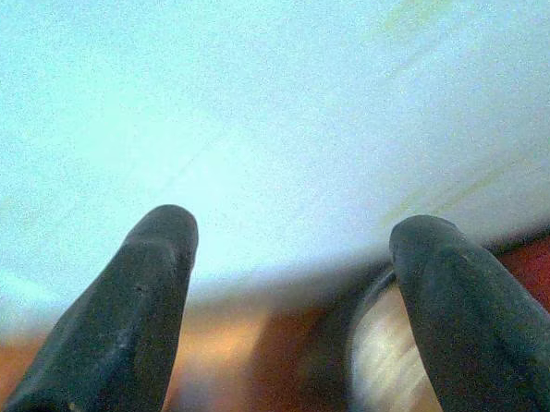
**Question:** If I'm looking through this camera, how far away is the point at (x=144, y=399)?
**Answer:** Roughly 63 millimetres.

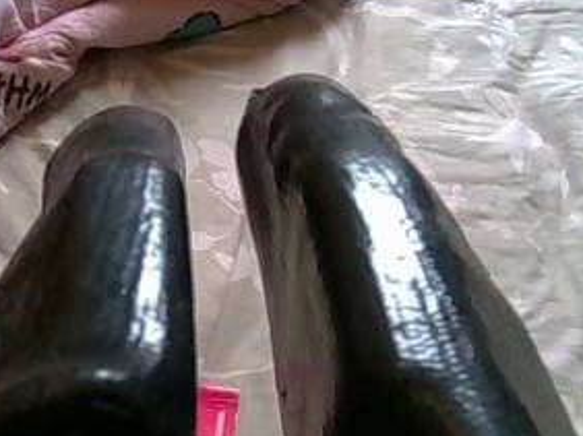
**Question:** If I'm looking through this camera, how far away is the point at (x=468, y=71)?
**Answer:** Roughly 666 millimetres.

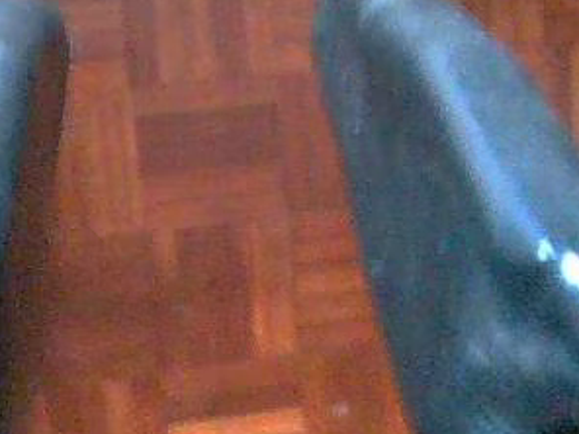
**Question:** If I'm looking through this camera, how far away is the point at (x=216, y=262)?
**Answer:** Roughly 726 millimetres.

